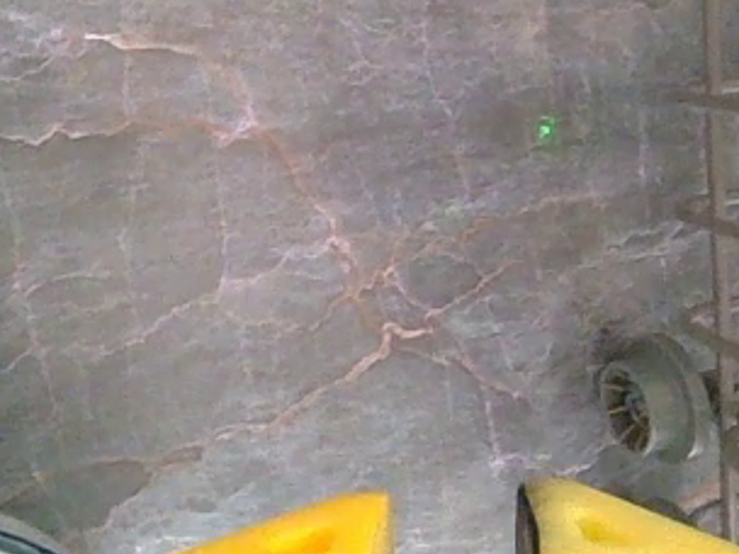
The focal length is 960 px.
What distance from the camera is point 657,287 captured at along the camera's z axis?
0.280 m

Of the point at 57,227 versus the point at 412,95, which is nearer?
the point at 57,227

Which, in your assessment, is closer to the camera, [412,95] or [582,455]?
[412,95]

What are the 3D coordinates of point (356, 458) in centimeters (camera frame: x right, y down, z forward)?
(-0.3, 4.7, 25.8)

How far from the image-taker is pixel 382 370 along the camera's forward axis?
25.4 cm

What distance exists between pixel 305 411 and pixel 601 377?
8.8cm

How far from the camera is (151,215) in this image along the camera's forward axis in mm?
224

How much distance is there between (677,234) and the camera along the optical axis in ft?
0.915

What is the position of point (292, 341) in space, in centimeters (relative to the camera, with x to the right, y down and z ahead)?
(-1.9, 1.6, 24.3)

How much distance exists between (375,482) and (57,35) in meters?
0.138

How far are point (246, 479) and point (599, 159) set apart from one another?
0.127 metres

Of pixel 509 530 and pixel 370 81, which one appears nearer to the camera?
pixel 370 81

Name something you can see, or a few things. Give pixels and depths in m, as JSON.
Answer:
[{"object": "worktop", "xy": [164, 81], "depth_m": 0.217}]

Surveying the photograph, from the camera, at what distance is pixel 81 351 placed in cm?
22.6

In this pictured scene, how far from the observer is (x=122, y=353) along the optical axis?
0.229 m

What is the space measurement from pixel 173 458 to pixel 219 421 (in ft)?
0.045

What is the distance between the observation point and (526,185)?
25.7 centimetres

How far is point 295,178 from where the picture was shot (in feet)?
0.766
